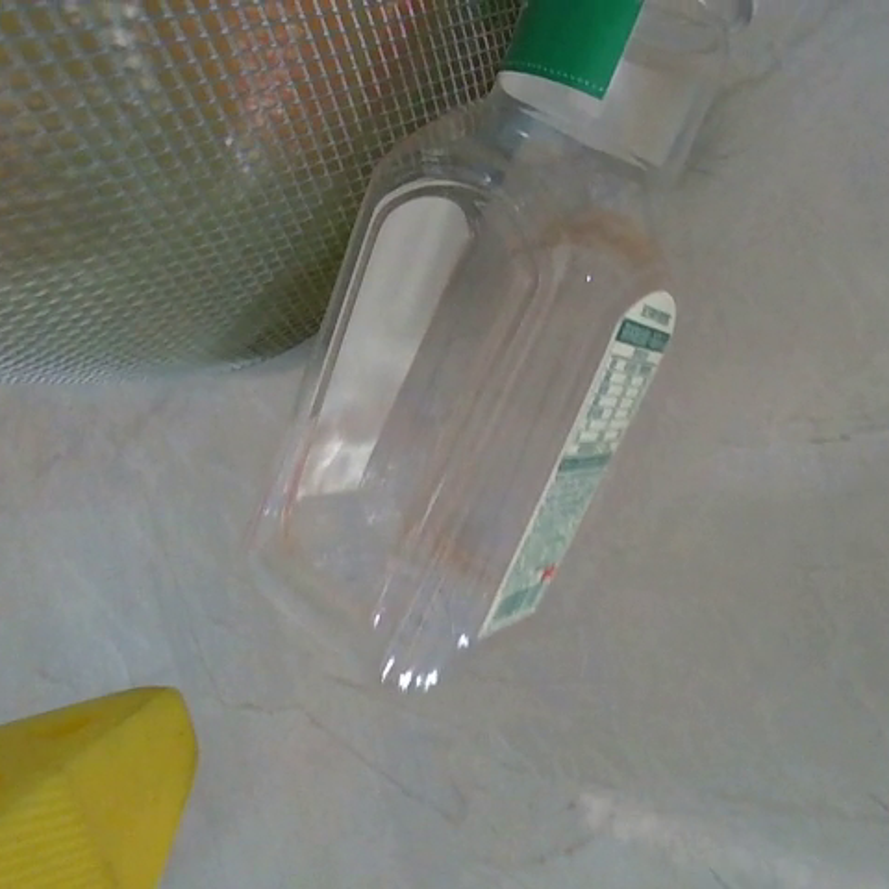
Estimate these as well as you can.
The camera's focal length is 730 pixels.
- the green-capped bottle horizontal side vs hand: left
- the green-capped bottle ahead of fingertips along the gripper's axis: 0.088 meters
